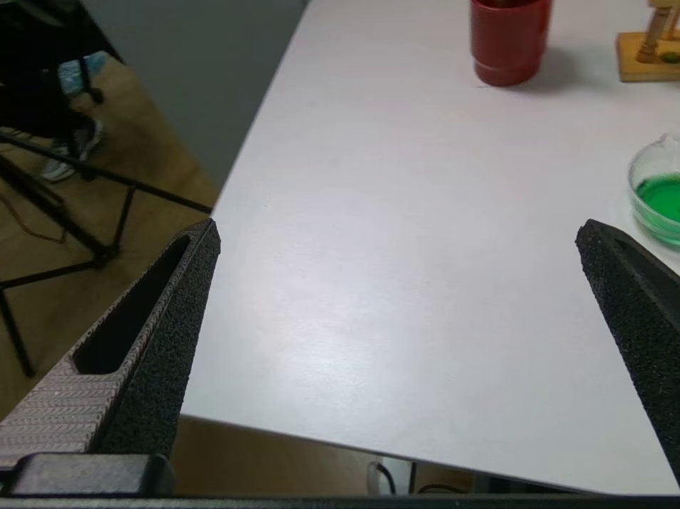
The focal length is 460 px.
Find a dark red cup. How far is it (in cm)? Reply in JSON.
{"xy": [510, 16], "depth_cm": 41.7}
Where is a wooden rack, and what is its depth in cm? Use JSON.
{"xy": [666, 53], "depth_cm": 45.1}
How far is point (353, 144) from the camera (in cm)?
48.5
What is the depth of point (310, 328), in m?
0.382
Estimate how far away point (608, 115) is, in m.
0.439
